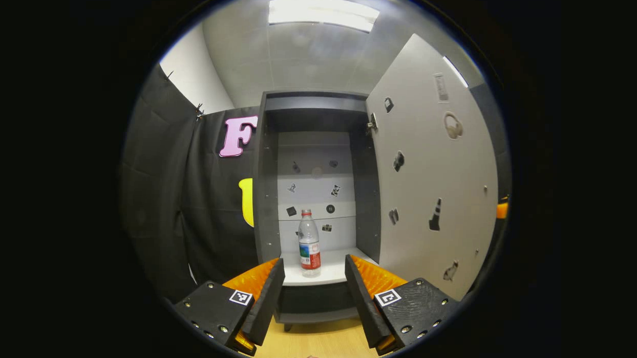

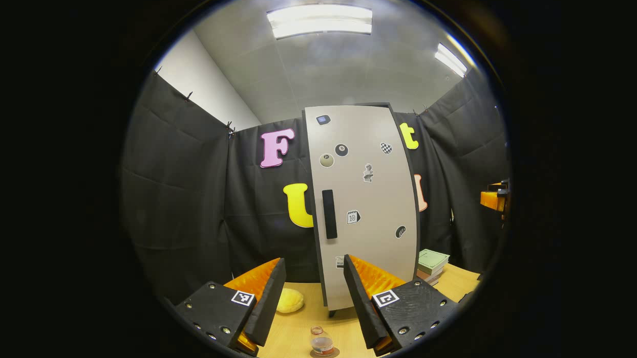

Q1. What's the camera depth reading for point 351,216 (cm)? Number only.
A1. 57.0

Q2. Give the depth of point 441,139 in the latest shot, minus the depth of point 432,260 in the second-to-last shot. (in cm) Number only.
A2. 84.5

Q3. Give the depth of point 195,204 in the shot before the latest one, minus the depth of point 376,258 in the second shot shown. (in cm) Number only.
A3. 29.3

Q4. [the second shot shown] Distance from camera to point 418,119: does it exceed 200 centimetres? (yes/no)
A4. no

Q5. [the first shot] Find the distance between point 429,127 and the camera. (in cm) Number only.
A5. 23.7

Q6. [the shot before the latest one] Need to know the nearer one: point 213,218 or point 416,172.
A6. point 416,172

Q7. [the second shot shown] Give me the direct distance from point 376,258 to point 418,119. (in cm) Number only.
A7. 139.5

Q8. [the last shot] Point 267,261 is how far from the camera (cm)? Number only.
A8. 96.2

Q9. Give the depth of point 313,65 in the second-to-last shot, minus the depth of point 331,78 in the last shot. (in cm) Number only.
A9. -31.3

